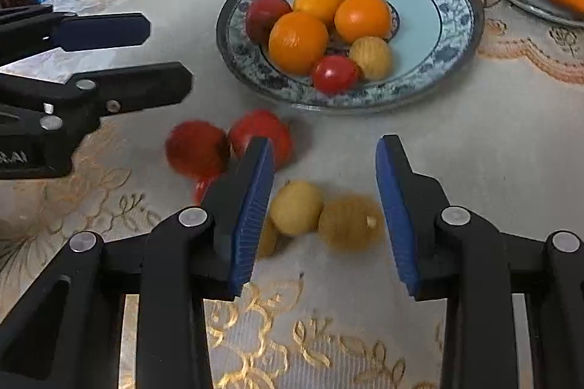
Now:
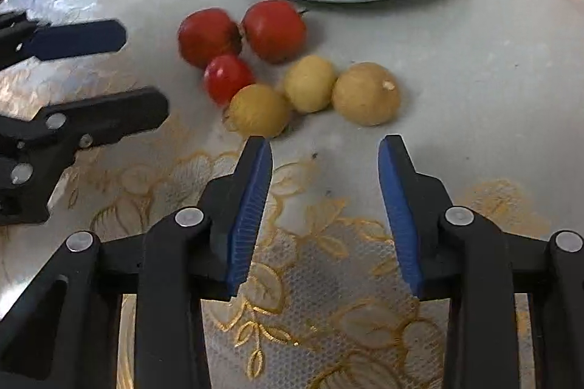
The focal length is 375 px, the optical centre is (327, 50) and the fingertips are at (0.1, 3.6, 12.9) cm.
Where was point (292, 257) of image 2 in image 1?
[283, 365]
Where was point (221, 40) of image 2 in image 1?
[210, 155]
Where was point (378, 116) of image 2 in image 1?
[364, 244]
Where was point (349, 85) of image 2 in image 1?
[334, 218]
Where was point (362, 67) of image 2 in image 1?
[347, 200]
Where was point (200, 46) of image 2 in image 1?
[189, 160]
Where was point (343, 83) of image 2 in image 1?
[328, 215]
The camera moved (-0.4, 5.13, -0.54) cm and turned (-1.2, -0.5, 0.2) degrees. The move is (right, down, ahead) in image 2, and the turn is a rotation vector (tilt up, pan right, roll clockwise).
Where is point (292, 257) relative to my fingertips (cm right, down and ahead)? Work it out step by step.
Same point in image 1: (283, 365)
Lens distortion: too large to triangulate
Depth ≈ 11.9 cm
Right of the camera ≈ -1.3 cm
Down from the camera ≈ 7.4 cm
From the fingertips = (right, down, depth) - fingertips = (-1.3, 7.4, 11.9) - (0.1, 3.6, 12.9) = (-1.4, 3.8, -1.0) cm
Between the fingers? no
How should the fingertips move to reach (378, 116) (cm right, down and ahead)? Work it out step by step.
Same point in image 1: (364, 244)
Lens distortion: too large to triangulate
Depth ≈ 14.3 cm
Right of the camera = (x - centre x) · depth / focal length = (378 - 327) · 14.3 / 375 = 1.9 cm
Down from the camera = (y - centre y) · depth / focal length = (116 - 50) · 14.3 / 375 = 2.5 cm
From the fingertips = (right, down, depth) - fingertips = (1.9, 2.5, 14.3) - (0.1, 3.6, 12.9) = (1.8, -1.1, 1.4) cm
Between the fingers? no
